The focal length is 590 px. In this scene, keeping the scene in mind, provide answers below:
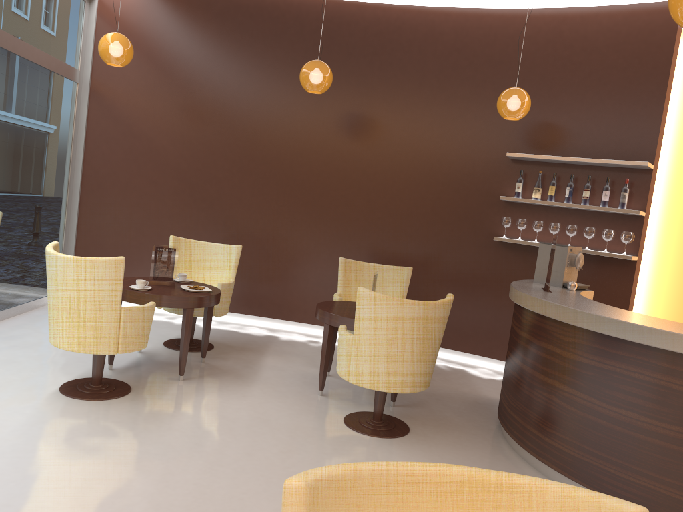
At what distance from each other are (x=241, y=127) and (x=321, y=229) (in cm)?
149

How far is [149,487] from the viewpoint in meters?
2.98

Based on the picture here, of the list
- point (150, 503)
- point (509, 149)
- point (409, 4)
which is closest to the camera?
point (150, 503)

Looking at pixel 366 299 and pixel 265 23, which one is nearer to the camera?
pixel 366 299

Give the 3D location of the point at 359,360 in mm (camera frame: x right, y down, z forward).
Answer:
(117, 692, 3922)

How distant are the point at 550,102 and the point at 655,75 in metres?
0.96

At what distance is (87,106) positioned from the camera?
6794 millimetres

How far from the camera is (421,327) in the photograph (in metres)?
3.85

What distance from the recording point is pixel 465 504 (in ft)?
4.27

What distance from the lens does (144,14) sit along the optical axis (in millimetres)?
6727

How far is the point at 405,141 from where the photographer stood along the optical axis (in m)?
6.60

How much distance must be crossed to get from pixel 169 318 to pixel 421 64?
13.2 feet

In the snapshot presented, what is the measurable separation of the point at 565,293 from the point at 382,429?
1.69m

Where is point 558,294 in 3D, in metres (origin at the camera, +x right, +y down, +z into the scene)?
(1.55, 0.27, 4.23)

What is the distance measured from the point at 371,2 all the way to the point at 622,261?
395 cm

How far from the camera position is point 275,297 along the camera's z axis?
695 centimetres

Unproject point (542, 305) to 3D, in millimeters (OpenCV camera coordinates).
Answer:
(1291, 315, 3797)

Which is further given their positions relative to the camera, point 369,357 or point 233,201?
point 233,201

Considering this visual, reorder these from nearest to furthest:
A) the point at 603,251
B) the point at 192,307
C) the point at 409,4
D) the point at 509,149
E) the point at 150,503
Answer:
the point at 150,503, the point at 192,307, the point at 603,251, the point at 509,149, the point at 409,4

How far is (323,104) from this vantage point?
6.73 m

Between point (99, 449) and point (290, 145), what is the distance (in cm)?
428

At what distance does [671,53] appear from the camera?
5.48 meters

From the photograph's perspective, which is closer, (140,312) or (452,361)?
(140,312)
